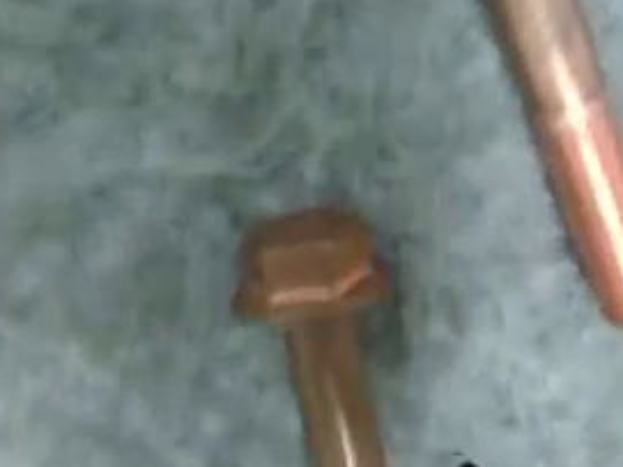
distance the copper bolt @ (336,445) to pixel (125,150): 0.047 metres
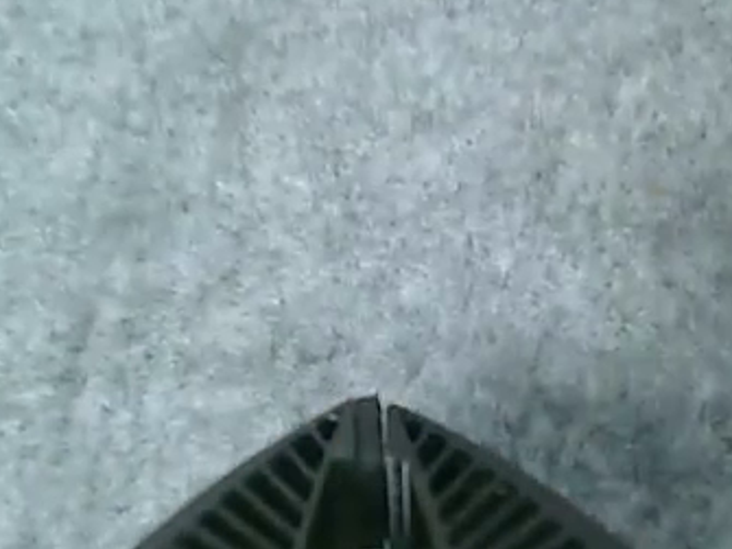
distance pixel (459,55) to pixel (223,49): 0.047 metres
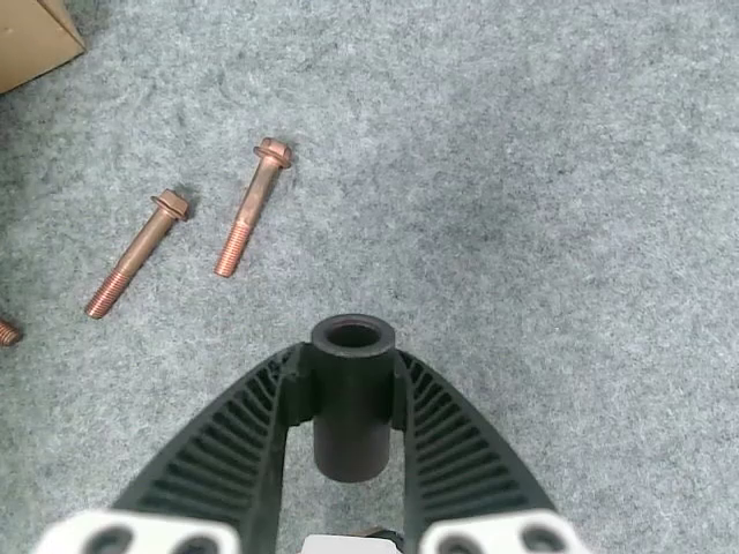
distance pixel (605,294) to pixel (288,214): 0.174 metres
